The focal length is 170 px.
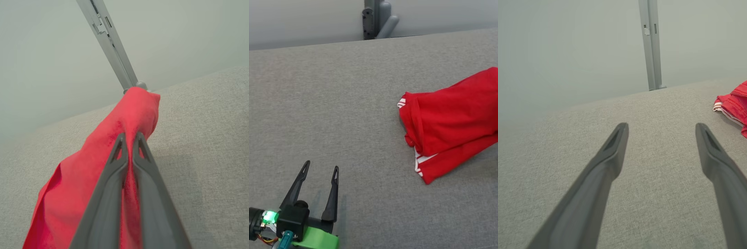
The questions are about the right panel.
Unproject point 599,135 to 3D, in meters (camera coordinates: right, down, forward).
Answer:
(-0.038, 0.019, 0.307)

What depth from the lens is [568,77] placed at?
0.718 m

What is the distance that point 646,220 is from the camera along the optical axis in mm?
176

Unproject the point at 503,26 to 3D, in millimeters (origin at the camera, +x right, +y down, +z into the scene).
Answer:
(-392, -325, 611)

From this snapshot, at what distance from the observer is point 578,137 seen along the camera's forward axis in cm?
31.6

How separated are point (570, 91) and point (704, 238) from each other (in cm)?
71.0

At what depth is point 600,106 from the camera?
419 mm

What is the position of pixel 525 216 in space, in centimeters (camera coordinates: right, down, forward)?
(-10.9, 10.4, 21.4)

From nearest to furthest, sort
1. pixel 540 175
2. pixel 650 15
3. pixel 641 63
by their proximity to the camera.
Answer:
pixel 540 175 < pixel 650 15 < pixel 641 63

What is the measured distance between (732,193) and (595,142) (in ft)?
0.807

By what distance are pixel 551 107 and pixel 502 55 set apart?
24.0 centimetres

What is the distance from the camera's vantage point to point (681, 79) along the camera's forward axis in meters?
0.779

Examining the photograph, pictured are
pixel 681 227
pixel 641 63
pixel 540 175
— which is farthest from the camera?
pixel 641 63

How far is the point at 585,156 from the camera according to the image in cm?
27.1

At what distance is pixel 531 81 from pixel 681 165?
2.259 ft

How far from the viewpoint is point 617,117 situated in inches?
13.68

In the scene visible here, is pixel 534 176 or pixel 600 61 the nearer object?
pixel 534 176

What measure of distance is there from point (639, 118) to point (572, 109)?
18.7 centimetres

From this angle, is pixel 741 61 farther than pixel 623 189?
Yes

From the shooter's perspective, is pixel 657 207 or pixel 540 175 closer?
pixel 657 207

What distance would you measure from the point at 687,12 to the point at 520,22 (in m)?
0.608

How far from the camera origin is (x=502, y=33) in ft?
2.041

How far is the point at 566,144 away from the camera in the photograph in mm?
306
